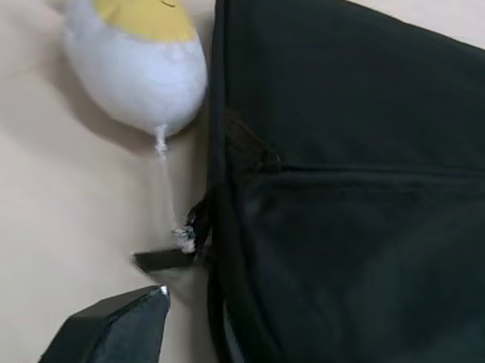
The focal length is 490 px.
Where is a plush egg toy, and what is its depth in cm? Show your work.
Pixel: (130, 38)
Opposite edges: (111, 115), (205, 59)
Apparent span = √((205 − 111)² + (115 − 59)²) = 109 px
True span ≈ 4.9 cm
Depth = focal length × true span / apparent span = 490 × 4.9 / 109 = 22.0 cm
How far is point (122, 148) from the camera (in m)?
0.222
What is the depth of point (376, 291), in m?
0.168
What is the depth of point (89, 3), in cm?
21.2
